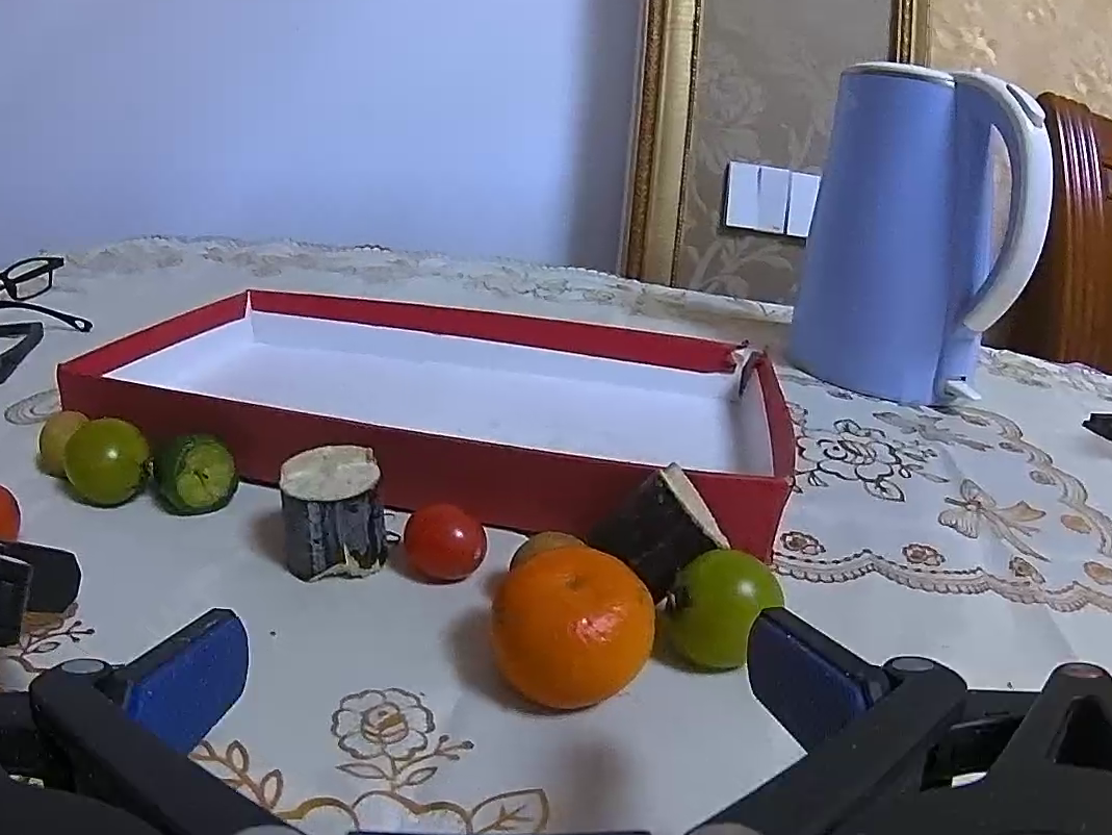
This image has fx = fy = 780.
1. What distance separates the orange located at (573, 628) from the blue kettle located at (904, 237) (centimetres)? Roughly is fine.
Approximately 41 centimetres.
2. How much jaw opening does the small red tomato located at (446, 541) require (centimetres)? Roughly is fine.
Probably around 3 centimetres.
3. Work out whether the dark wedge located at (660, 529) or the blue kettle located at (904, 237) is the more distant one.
The blue kettle, by depth.
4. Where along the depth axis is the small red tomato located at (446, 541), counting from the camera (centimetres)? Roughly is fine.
24 centimetres.
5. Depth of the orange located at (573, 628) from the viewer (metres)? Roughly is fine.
Maybe 0.18 metres.
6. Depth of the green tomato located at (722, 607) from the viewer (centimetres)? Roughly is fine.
That's 20 centimetres.
